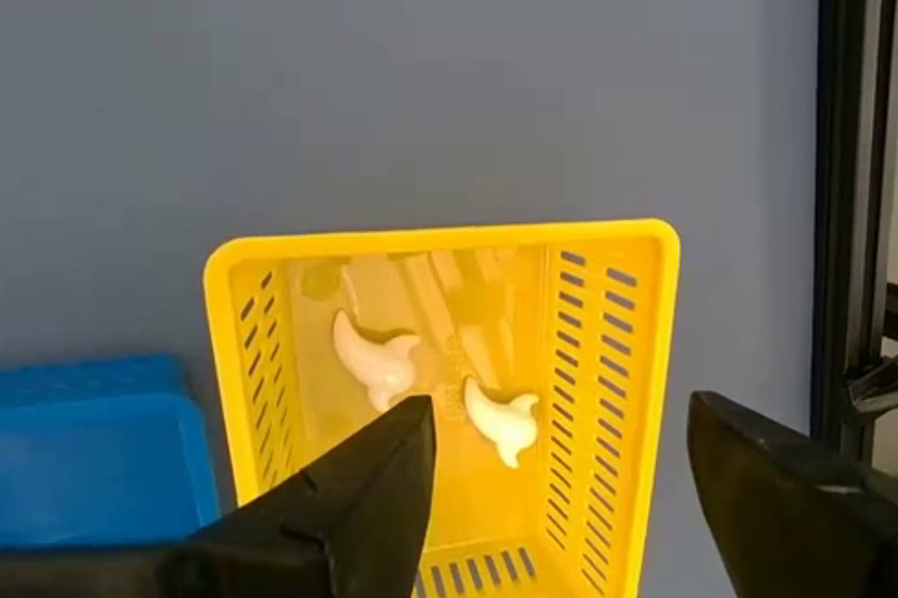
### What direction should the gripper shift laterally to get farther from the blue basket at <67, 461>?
Right.

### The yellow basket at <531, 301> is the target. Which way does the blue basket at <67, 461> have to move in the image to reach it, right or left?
Right.

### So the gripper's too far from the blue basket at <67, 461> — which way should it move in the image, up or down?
Down.

